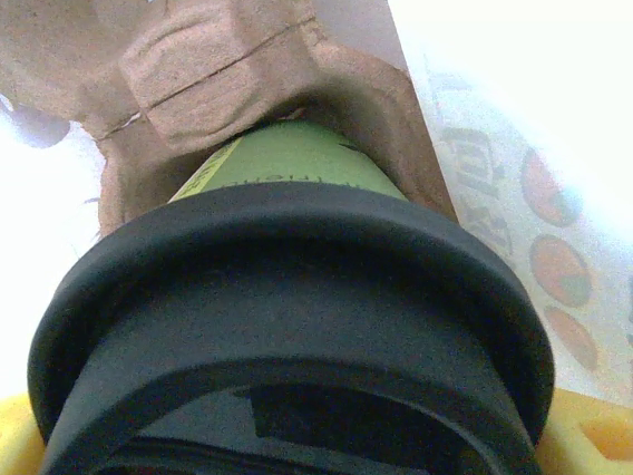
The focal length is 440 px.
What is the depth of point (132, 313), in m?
0.064
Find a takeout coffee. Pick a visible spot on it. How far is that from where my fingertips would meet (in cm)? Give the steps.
Where the fingertips would meet: pixel (285, 402), depth ~ 9.3 cm
Takeout coffee: pixel (293, 325), depth ~ 5.5 cm
Ahead = object depth - fingertip depth = 5.5 - 9.3 = -3.8 cm
Right of the fingertips ~ 0.0 cm
Down from the fingertips ~ -2.4 cm
Total distance = sqrt(ahead**2 + right**2 + down**2) = sqrt((-3.8)**2 + 0.0**2 + (-2.4)**2) = 4.5 cm
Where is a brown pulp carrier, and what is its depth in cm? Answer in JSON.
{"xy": [176, 68], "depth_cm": 12.4}
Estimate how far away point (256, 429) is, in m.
0.068
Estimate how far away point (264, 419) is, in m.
0.068
